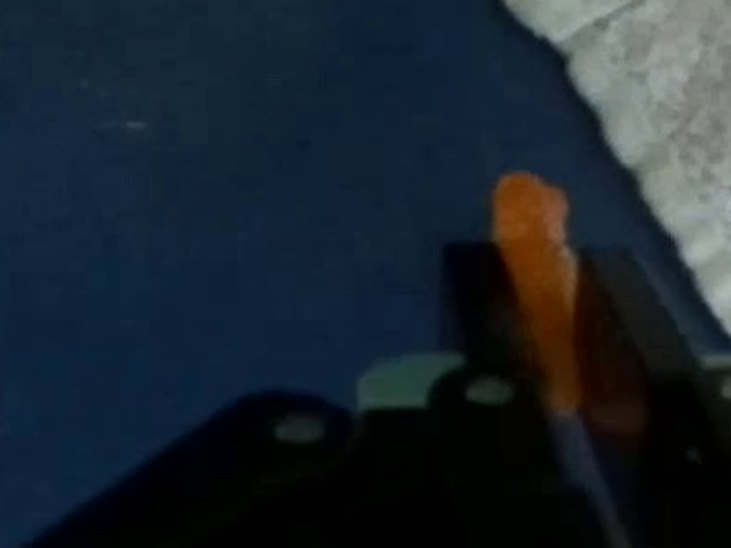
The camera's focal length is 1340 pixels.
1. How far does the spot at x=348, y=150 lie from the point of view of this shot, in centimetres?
19.6 cm
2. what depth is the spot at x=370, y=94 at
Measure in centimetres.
19.4 cm
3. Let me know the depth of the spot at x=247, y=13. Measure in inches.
7.5 in
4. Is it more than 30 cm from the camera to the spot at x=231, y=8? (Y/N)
N
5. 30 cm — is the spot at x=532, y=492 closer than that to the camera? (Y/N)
Y
